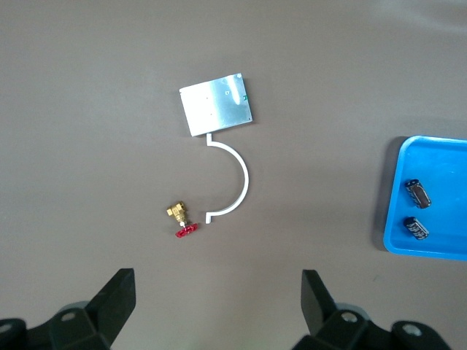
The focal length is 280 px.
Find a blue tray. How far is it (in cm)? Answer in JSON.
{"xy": [435, 160], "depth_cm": 62.3}
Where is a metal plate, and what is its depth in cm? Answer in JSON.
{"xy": [216, 105], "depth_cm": 57.6}
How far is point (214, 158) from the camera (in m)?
0.630
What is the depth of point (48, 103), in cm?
61.6
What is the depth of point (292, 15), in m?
0.583
